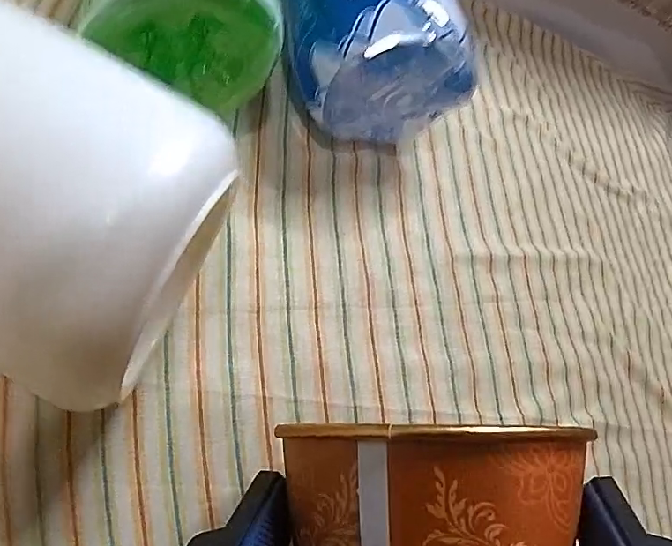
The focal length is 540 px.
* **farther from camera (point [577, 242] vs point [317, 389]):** Point [577, 242]
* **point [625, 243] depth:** 27 centimetres
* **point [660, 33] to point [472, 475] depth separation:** 25 centimetres
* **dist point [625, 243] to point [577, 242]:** 4 centimetres
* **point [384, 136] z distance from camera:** 20 centimetres
